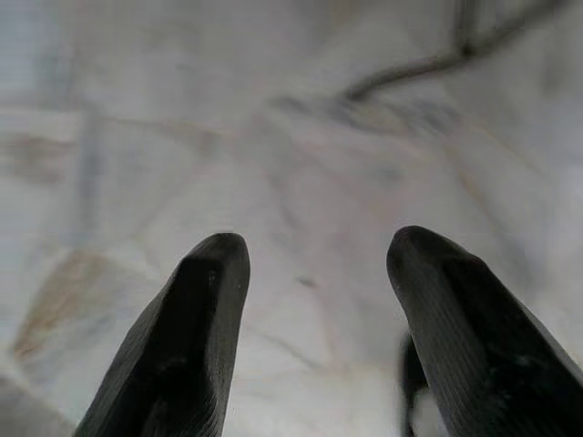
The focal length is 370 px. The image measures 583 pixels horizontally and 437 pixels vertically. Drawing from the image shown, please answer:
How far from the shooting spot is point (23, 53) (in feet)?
3.35

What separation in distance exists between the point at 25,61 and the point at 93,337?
781 mm

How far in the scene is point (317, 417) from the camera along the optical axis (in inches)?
25.95

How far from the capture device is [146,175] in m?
0.86

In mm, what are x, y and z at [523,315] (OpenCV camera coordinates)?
(39, 16, 63)

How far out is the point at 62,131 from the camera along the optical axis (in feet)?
3.06

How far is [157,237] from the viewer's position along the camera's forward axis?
827 millimetres

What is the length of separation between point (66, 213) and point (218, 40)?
55.3 centimetres

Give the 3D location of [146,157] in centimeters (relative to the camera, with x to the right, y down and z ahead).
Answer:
(-34.9, -14.9, 86.8)

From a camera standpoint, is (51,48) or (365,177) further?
(51,48)

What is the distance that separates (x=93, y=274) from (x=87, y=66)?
0.54 m

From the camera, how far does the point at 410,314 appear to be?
0.09 metres

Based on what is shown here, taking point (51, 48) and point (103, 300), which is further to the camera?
point (51, 48)

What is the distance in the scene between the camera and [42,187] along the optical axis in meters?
0.91

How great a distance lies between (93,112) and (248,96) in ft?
1.33

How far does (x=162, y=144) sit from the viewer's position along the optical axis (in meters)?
0.87

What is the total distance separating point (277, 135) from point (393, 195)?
11.24 inches

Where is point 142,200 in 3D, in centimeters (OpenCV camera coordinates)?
(-34.9, -4.5, 84.9)

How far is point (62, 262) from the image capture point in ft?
2.83

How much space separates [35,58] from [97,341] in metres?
0.78
